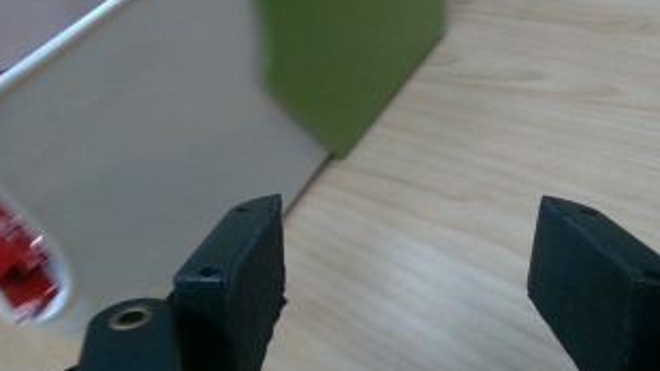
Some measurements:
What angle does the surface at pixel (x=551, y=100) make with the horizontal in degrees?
0

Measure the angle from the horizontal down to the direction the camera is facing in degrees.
46

